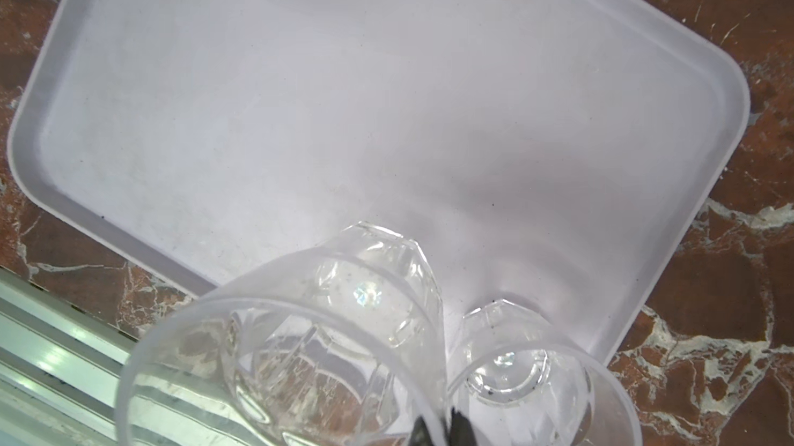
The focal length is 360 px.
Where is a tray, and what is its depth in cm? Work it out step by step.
Position in the image: (302, 69)
Edges: (42, 49), (725, 161)
Span in pixels = √((725 − 42)² + (161 − 49)²) = 692 px
True span ≈ 41.0 cm
Distance from the camera = focal length × true span / span in pixels = 360 × 41.0 / 692 = 21.3 cm
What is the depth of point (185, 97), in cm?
22.6
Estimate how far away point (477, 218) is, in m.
0.228
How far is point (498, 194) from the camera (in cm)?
22.6
